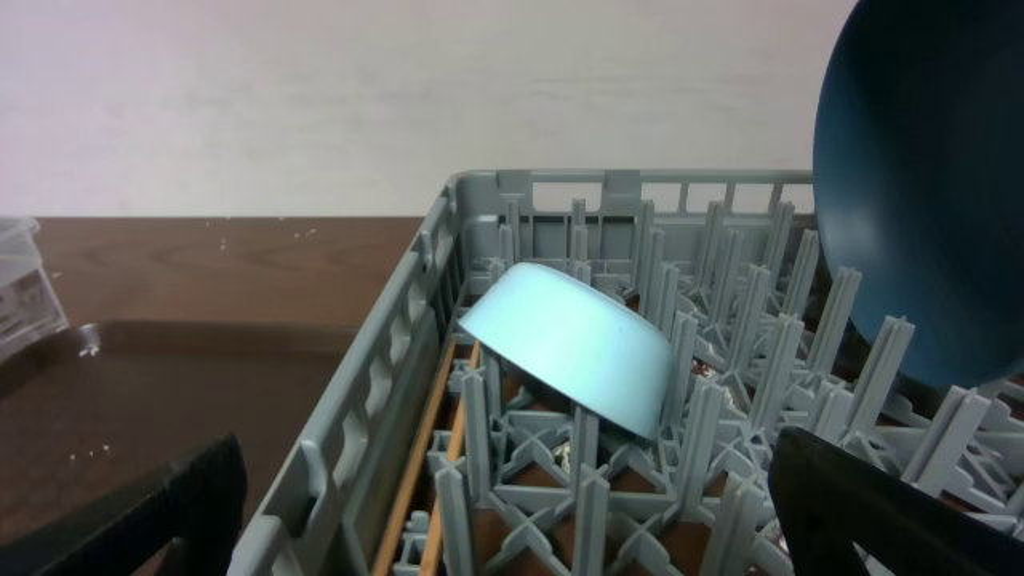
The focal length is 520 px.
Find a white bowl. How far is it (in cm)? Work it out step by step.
Location: (541, 319)
Endpoints: (490, 288), (665, 393)
Size in the image = √((665 − 490)² + (393 − 288)²) = 204 px
Actual size ≈ 9.9 cm
Distance from the camera = focal length × actual size / size in the image = 520 × 9.9 / 204 = 25.2 cm
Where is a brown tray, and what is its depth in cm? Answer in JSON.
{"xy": [125, 391], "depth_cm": 36.8}
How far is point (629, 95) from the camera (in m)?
0.55
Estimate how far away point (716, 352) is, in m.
0.38
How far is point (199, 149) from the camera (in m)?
0.61
